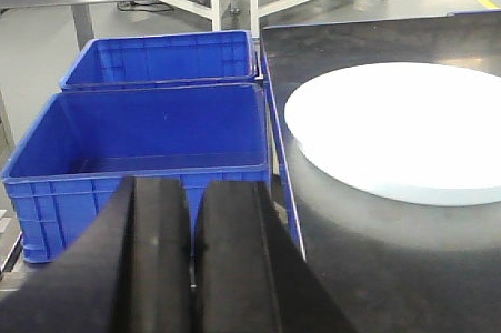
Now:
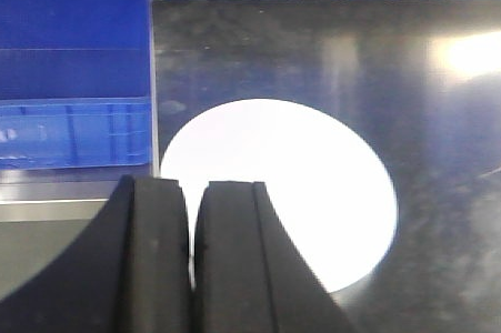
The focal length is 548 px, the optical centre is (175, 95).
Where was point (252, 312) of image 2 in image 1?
on the gripper
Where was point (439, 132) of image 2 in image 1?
out of view
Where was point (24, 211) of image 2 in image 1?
hidden
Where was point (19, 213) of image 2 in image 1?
hidden
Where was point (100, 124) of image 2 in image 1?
hidden
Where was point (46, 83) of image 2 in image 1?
hidden
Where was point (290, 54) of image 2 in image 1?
[412, 49]
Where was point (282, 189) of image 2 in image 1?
[423, 135]
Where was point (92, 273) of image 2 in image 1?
on the gripper
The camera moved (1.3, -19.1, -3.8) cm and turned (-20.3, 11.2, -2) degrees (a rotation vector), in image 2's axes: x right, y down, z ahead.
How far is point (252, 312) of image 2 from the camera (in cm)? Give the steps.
Same point in image 1: it moves with the camera, so can't triangulate
Depth by eye ≈ 7.9 cm
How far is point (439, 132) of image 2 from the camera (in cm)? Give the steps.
Same point in image 1: out of view, so can't triangulate
Depth by eye ≈ 49.6 cm
